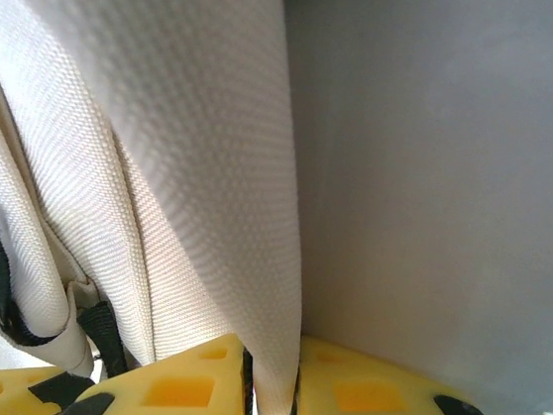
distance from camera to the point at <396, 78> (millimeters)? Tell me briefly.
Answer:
The depth is 56 millimetres.
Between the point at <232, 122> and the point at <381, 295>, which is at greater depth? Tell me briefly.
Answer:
The point at <381, 295> is the farther one.
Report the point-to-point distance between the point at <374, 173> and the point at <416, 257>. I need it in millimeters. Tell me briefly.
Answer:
About 16 millimetres.
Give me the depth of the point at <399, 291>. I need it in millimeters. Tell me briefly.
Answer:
That's 71 millimetres.
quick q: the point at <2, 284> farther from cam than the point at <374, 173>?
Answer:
yes
